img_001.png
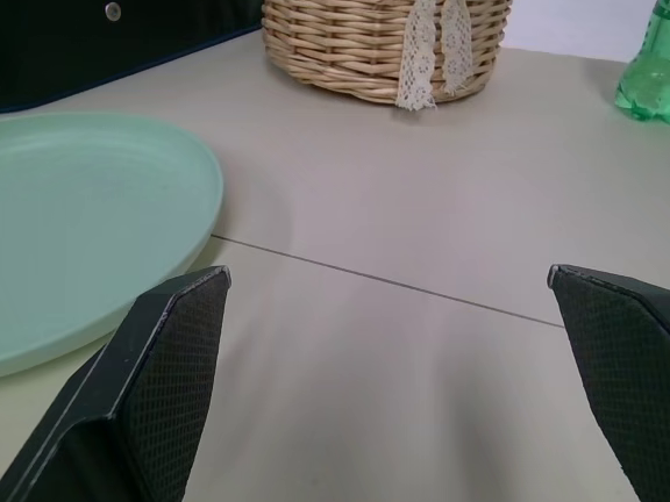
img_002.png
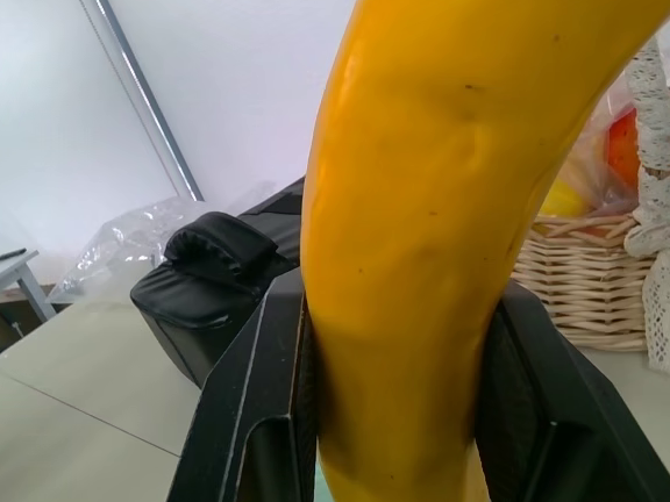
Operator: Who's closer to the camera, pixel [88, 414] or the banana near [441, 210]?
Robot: banana near [441, 210]
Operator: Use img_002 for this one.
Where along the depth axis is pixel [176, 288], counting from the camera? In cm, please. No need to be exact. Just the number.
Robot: 43
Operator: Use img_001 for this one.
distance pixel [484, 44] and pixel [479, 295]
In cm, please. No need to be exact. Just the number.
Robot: 25
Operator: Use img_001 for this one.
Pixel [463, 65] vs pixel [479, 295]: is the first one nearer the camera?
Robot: no
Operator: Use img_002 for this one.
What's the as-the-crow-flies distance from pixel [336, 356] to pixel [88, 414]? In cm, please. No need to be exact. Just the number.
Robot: 52
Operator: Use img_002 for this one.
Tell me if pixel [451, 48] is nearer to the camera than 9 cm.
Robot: yes
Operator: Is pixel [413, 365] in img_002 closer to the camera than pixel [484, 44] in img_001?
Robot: yes
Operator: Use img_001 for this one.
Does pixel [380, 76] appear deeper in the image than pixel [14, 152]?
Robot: yes
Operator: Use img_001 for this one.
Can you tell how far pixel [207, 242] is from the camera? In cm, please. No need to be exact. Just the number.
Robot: 22
